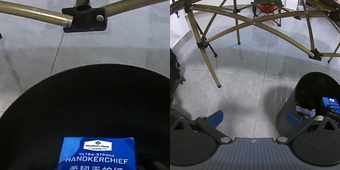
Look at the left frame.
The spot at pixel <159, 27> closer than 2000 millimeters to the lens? yep
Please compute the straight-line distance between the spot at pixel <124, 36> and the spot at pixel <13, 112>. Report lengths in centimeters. Straight line: 57.7 centimeters.
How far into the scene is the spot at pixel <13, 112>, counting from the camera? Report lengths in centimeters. The depth is 22.7 centimeters.
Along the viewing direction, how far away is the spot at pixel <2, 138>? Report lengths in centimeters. Looks like 21.8 centimeters.
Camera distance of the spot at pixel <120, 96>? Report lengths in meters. The depth is 0.272 meters.
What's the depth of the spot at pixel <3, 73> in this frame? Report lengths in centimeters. Roughly 67.8 centimeters.
